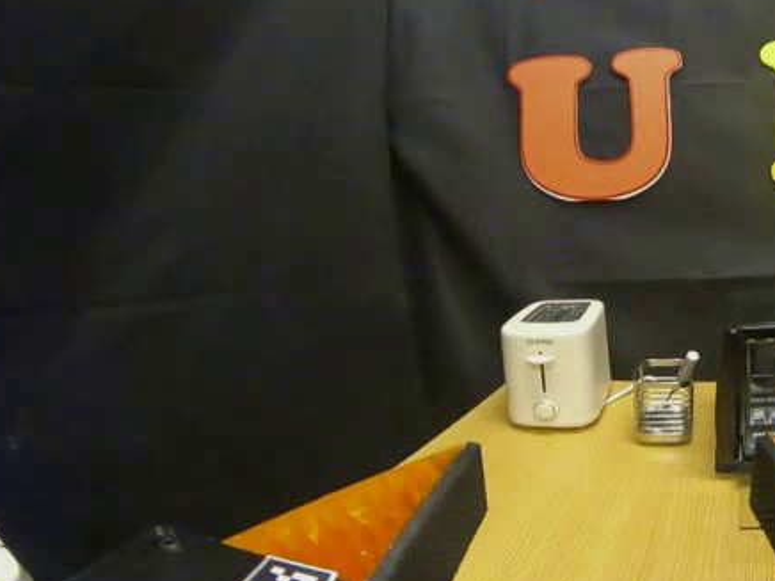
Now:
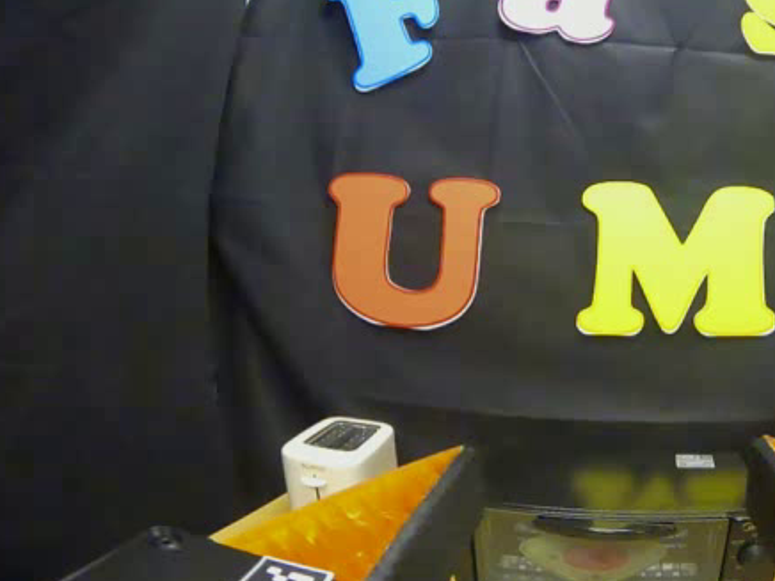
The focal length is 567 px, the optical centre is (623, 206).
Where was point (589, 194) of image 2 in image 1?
[766, 51]
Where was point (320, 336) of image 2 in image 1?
[512, 224]
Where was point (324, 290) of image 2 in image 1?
[514, 174]
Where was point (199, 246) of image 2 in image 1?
[376, 149]
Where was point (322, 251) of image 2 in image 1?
[508, 136]
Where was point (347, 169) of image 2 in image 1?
[524, 56]
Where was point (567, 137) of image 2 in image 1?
[736, 3]
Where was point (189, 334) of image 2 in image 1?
[372, 238]
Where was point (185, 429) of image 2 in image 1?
[371, 337]
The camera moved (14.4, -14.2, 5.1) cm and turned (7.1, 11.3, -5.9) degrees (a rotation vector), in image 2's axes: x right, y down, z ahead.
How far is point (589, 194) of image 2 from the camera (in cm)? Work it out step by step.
Match in image 1: (766, 51)
Lens distortion: too large to triangulate
Estimated depth ~ 94.7 cm
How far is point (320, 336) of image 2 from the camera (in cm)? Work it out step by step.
Match in image 1: (512, 224)
Lens distortion: too large to triangulate
Estimated depth ~ 89.4 cm
